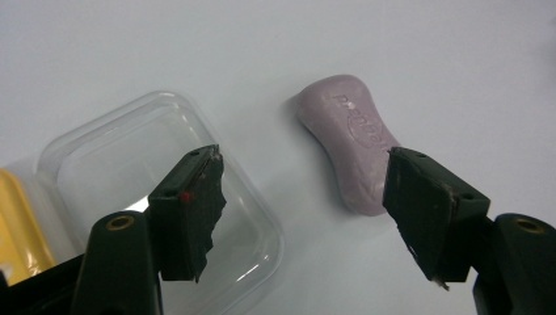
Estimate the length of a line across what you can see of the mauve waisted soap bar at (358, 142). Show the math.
Real size ≈ 3.8 cm
Endpoints: (330, 158), (386, 127)
Size in the image = √((386 − 330)² + (158 − 127)²) = 64 px
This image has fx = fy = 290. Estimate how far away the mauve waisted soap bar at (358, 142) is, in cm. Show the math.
Depth = focal length × real size / size in the image = 290 × 3.8 / 64 = 17.2 cm
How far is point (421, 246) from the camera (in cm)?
8.1
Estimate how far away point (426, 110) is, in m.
0.216
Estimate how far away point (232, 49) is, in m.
0.218
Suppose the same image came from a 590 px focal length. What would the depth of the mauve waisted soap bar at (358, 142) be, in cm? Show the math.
Depth = focal length × real size / size in the image = 590 × 3.8 / 64 = 35.0 cm
